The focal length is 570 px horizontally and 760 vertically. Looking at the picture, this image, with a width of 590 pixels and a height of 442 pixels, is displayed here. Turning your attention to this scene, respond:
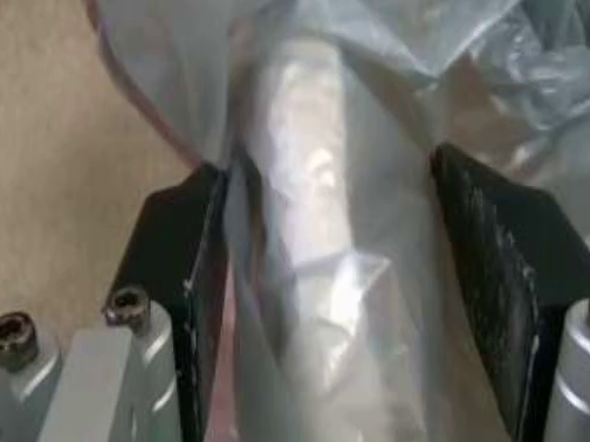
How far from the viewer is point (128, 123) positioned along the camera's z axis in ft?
1.280

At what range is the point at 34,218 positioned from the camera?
0.371m

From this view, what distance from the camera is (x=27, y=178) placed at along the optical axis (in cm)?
37.8

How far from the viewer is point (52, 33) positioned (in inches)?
16.05

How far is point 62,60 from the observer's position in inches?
15.83

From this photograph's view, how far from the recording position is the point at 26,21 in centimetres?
41.1

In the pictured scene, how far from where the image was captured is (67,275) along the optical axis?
0.361 meters

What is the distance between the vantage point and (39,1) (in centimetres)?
41.5
